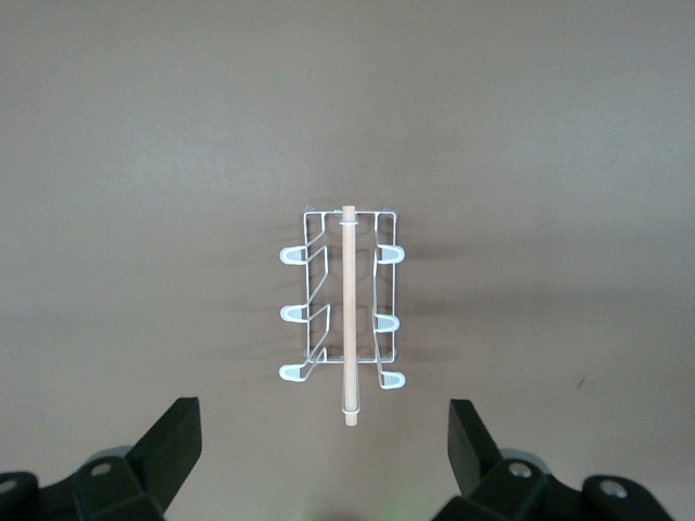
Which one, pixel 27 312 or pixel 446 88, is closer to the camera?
pixel 446 88

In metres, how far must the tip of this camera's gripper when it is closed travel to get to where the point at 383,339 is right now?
0.489

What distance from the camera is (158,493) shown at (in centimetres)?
12.4

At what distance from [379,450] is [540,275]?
37.6 cm

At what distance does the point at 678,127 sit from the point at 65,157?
0.880m

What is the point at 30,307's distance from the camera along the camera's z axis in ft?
2.119

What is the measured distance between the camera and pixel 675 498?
2.259 ft

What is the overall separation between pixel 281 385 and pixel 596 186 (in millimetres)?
560

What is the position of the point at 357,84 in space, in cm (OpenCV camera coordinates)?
(1.0, -25.3, 58.6)

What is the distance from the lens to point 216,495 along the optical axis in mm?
698

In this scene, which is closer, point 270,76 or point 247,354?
point 270,76

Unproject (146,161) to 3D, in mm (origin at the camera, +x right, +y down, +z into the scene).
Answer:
(-297, -151, 607)

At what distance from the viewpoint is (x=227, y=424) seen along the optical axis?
0.676 metres

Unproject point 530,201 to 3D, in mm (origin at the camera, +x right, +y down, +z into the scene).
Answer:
(262, -93, 611)

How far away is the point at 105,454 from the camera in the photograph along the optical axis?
0.666 meters

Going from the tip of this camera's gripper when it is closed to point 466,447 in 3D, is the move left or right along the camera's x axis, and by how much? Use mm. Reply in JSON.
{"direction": "right", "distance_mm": 46}

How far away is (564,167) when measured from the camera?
0.602 m

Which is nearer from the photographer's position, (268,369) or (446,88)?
(446,88)

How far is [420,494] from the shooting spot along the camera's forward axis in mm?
693

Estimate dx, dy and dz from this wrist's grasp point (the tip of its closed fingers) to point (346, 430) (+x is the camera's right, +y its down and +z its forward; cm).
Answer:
(0.4, 20.4, 51.1)

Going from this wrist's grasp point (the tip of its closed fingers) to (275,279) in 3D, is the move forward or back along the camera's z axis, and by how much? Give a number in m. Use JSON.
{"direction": "forward", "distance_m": 0.471}

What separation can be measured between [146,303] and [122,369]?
0.118 m

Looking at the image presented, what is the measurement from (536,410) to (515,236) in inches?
11.18

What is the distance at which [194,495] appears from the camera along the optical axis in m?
0.698

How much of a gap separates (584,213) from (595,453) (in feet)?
1.282
